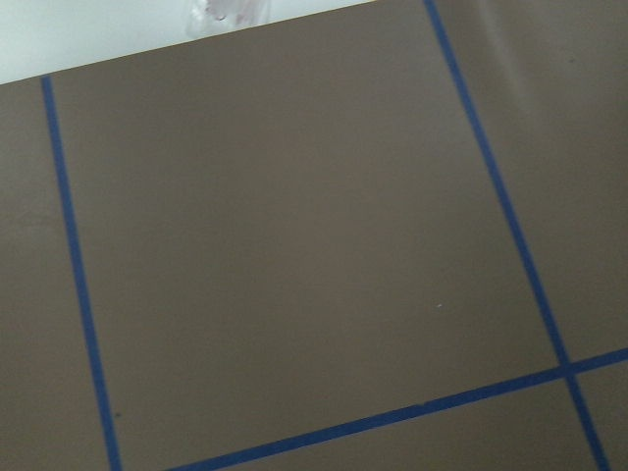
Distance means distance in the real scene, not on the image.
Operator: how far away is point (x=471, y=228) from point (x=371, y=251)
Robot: approx. 9.8 cm
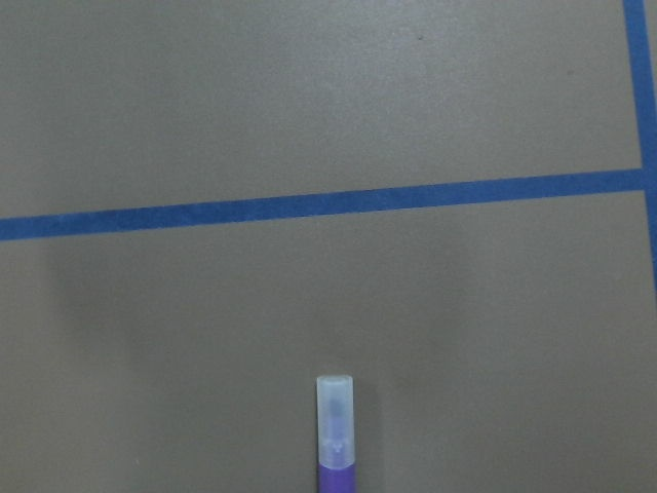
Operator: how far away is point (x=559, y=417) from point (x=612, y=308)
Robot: approx. 5.5 cm
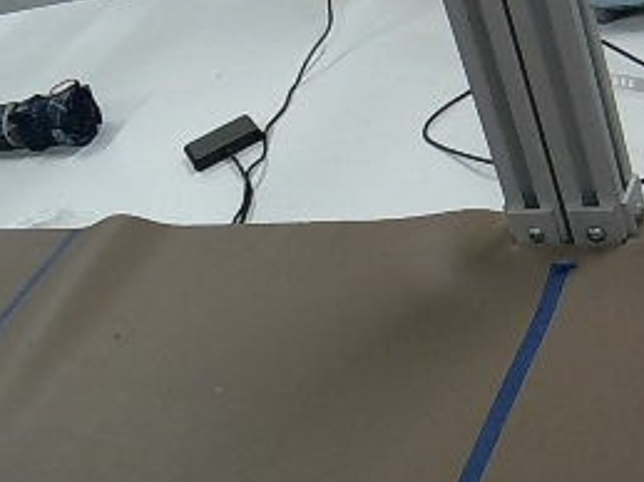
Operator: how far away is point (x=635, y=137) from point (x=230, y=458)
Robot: approx. 45.7 cm
